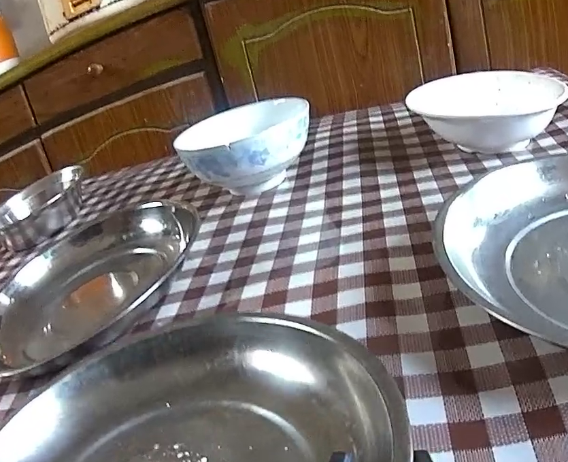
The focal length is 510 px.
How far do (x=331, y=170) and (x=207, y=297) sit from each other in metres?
0.198

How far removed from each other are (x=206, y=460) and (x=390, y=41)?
70.2cm

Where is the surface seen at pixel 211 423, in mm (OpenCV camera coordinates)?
(-31, 77, 196)

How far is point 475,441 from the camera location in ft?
0.544

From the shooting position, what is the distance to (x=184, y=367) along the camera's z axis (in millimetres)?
215

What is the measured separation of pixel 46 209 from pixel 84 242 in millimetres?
138

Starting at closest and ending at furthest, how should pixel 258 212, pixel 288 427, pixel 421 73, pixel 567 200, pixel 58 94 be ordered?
pixel 288 427, pixel 567 200, pixel 258 212, pixel 421 73, pixel 58 94

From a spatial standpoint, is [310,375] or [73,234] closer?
[310,375]

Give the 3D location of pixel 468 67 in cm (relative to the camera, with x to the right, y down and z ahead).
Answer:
(27.2, -26.8, 72.9)

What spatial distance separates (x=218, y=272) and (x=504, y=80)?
13.68 inches

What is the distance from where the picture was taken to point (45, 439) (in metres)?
0.196

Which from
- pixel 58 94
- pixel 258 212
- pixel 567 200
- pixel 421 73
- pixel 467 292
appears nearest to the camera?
pixel 467 292

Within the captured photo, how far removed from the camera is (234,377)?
206 millimetres

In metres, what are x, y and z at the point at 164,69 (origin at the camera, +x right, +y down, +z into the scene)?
(-0.210, -0.283, 0.831)

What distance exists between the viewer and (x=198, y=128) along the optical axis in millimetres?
501

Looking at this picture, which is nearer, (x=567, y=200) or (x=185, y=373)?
(x=185, y=373)

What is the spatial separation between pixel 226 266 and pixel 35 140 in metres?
0.754

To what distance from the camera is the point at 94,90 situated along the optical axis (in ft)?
2.826

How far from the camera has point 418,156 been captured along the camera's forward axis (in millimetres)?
457

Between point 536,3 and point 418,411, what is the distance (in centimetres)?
71.9

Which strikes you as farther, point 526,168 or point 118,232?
point 118,232

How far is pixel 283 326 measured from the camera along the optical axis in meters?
0.196

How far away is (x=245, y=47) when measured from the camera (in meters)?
0.785
